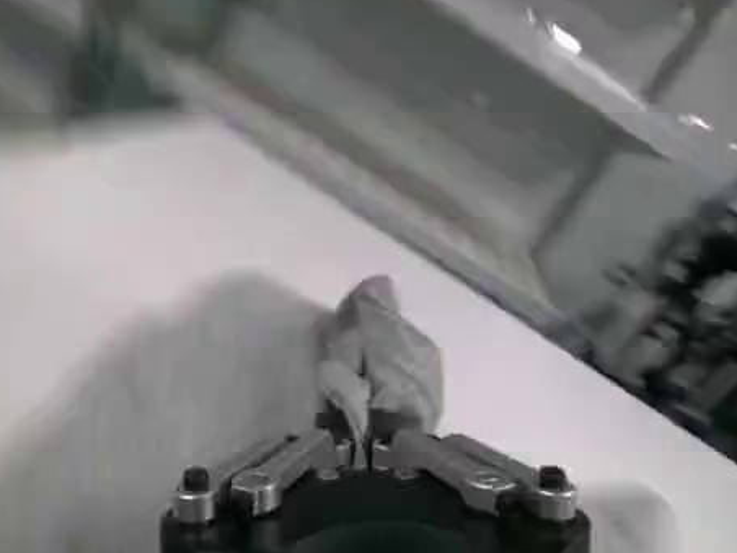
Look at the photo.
Query: How far back is point (183, 35) relative to point (203, 145), as seen by the camera? I need it in millimeters. Digits only.
Result: 495
Query: Estimate the distance between the camera and point (348, 66). I need it in millimeters. Digits only.
Result: 1277
Query: In this picture, how far from the camera is point (196, 459)? I need it in millimeters. Digits only.
Result: 251
Query: So how far away from us is point (348, 53) in this picture? I need it in millimeters. Digits only.
Result: 1267
Query: Now find how far point (348, 66) is from point (594, 384). I need it in millimeters. Digits only.
Result: 933
Query: Tell me how far into the scene point (594, 384) sits, measured from the camera. I need it in millimeters. Digits only.
Result: 661
Query: How far is point (633, 261) from me, looking through this camera? I need it in millimeters. Digits only.
Result: 1265
Query: Roughly how far is point (183, 35) from point (633, 261) in the actual scene? I need it in millimeters. Digits only.
Result: 1090
